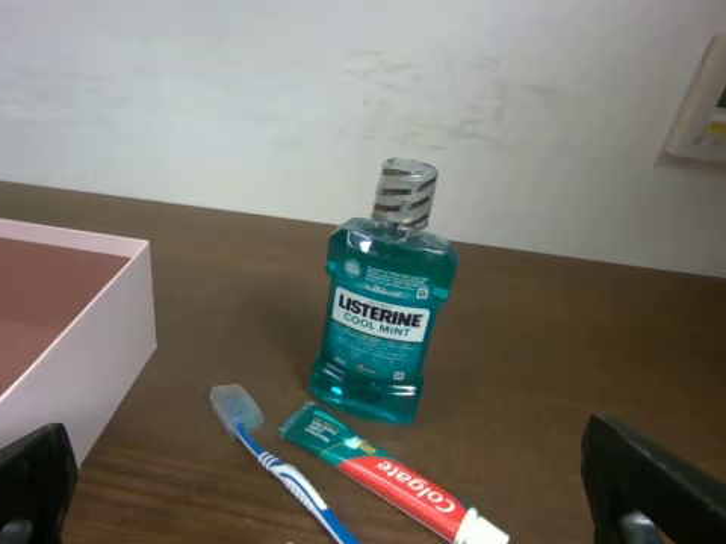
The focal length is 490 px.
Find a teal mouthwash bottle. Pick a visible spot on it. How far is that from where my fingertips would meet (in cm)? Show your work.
Where the fingertips would meet: pixel (309, 450), depth: about 9.5 cm
Teal mouthwash bottle: pixel (383, 309), depth: about 29.3 cm
Ahead = object depth - fingertip depth = 29.3 - 9.5 = 19.8 cm
Right of the fingertips: about 4.4 cm
Down from the fingertips: about -1.2 cm
Distance = sqrt(ahead^2 + right^2 + down^2) = sqrt(19.8^2 + 4.4^2 + (-1.2)^2) = 20.3 cm
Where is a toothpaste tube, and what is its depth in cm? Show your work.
Pixel: (398, 482)
Edge pixels: (384, 498), (405, 467)
Size in the image = sqrt((405 - 384)^2 + (498 - 467)^2) = 37 px
Real size: about 2.1 cm
Depth = focal length * real size / size in the image = 490 * 2.1 / 37 = 27.8 cm
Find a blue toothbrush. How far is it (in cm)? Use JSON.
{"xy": [277, 463], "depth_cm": 28.7}
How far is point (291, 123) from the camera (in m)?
0.58
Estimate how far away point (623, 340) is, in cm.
46.2
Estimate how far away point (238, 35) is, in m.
0.54
